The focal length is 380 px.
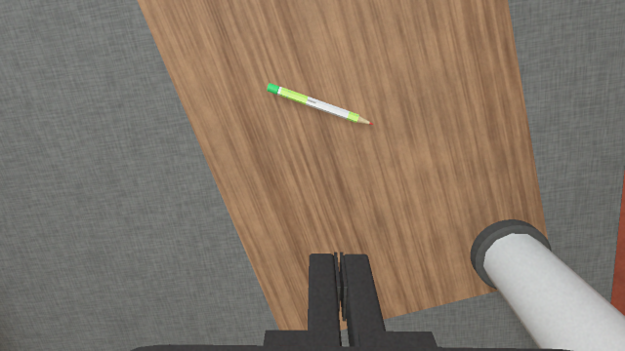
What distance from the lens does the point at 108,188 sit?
465 millimetres

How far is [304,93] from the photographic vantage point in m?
0.421

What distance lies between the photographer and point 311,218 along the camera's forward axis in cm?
46.7

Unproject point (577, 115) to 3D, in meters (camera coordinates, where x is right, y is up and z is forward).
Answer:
(0.296, 0.067, 0.419)

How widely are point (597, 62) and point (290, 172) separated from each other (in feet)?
1.161

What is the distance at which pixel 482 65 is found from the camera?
1.330 ft

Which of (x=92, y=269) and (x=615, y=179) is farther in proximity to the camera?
(x=92, y=269)

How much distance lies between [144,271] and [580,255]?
561 millimetres

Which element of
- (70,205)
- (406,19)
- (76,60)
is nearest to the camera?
(406,19)

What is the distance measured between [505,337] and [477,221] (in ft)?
0.600

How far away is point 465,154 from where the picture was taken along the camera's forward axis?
1.429 feet

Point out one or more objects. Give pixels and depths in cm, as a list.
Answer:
- pencil (316, 103): 41.5 cm

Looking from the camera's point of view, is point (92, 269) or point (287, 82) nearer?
point (287, 82)

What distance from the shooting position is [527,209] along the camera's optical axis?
453 millimetres

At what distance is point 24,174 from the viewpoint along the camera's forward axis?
463 millimetres

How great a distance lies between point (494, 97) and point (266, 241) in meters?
0.317

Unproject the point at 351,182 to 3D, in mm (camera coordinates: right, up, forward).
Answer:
(46, -9, 451)

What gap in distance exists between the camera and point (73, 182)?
1.523ft
